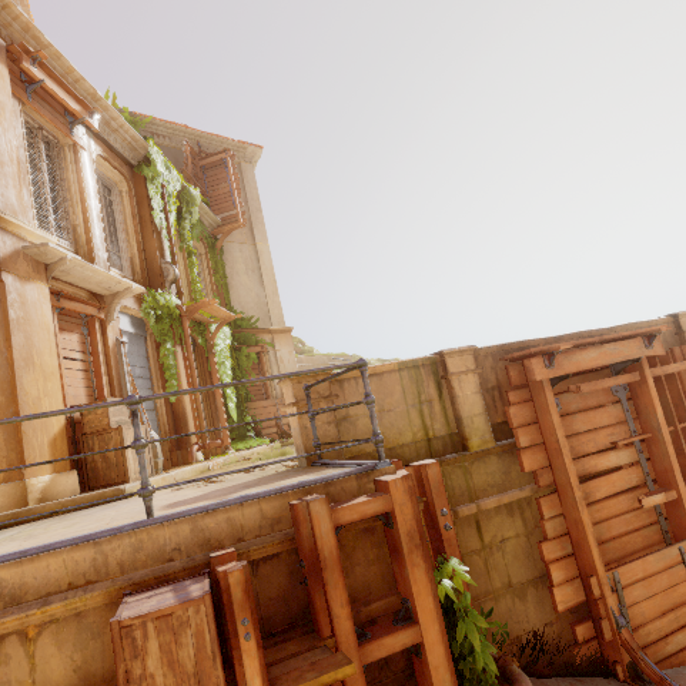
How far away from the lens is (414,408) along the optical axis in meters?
6.57

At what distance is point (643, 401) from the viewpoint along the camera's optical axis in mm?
7710

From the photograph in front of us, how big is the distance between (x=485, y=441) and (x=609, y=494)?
2208 mm

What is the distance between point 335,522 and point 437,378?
12.4ft

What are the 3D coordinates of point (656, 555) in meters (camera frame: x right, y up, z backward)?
(4.50, -3.10, -6.94)

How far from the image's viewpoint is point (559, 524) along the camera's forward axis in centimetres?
675

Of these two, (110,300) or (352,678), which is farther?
(110,300)

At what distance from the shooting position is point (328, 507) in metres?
3.41

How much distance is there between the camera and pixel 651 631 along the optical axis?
6.59 meters

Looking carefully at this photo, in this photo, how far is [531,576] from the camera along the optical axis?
21.5 ft

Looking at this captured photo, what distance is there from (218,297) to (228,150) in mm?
6039

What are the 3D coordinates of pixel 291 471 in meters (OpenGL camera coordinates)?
(-0.65, -1.58, -5.50)

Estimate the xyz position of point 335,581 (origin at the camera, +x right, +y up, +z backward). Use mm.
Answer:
(-66, -1761, -3305)

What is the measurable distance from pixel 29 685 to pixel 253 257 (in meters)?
17.8

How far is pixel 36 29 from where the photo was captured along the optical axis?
8661 mm

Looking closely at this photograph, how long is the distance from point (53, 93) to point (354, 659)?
11.3 metres

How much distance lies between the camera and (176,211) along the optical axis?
1385cm

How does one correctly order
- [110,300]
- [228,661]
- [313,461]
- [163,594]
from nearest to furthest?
[163,594], [228,661], [313,461], [110,300]

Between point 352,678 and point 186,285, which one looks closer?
point 352,678

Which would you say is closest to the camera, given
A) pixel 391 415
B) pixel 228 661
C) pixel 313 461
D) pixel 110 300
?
pixel 228 661

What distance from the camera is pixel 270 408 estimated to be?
17.7 m

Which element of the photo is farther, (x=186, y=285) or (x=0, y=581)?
(x=186, y=285)

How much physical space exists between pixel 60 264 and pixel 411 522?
293 inches
